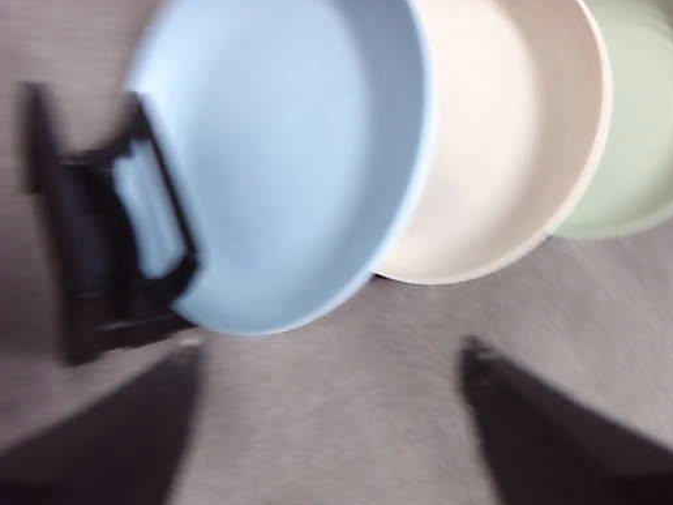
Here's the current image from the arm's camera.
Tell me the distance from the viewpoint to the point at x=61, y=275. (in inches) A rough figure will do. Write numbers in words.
ten inches
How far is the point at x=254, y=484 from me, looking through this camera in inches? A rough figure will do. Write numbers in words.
twelve inches
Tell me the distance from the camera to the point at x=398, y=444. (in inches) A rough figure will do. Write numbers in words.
fourteen inches
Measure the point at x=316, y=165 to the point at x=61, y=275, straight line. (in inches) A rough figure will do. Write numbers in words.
five inches
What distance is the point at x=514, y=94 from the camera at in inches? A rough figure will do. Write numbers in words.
thirteen inches
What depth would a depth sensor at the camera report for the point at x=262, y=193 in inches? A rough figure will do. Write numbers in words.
twelve inches
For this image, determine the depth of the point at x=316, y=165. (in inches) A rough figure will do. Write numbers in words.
eleven inches
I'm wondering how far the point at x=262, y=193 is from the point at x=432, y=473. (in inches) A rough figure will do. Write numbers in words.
seven inches
